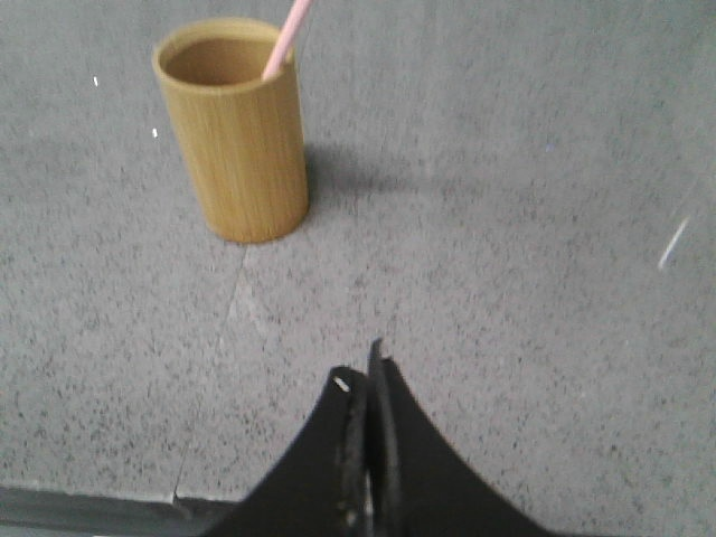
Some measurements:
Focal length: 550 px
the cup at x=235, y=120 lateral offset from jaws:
Left by 0.072 meters.
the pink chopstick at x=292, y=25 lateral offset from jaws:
Left by 0.037 meters.
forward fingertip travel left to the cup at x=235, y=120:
0.220 meters.
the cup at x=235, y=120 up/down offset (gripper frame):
Up by 0.033 meters.
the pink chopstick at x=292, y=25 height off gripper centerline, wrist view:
Up by 0.082 meters.
